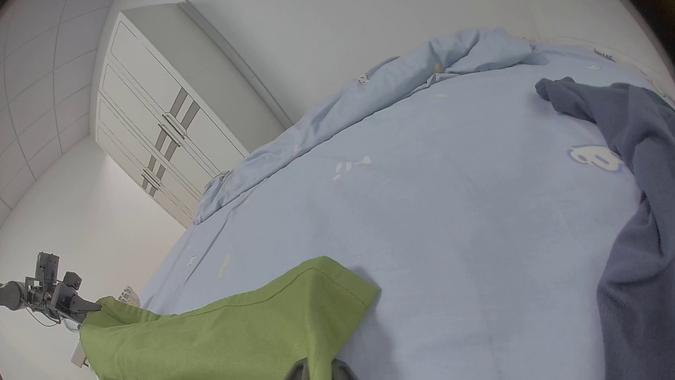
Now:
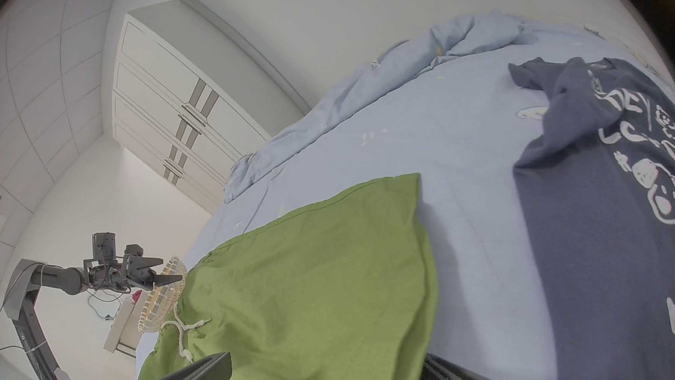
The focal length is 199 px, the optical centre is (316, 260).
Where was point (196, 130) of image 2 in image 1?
[175, 142]
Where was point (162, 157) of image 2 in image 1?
[141, 166]
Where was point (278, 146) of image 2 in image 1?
[249, 167]
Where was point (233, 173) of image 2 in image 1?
[207, 191]
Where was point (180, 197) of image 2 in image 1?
[156, 209]
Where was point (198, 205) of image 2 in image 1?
[174, 219]
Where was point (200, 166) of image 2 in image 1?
[177, 180]
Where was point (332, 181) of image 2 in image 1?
[287, 233]
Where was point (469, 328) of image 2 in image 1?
moved
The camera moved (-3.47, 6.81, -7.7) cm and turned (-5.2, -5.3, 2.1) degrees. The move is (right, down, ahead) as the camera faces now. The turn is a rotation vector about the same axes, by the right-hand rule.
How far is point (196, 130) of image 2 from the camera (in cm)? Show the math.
Match in image 1: (175, 142)
Lens distortion: too large to triangulate
Depth ≈ 121.0 cm
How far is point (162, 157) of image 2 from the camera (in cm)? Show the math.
Match in image 1: (141, 166)
Lens distortion: too large to triangulate
Depth ≈ 154.6 cm
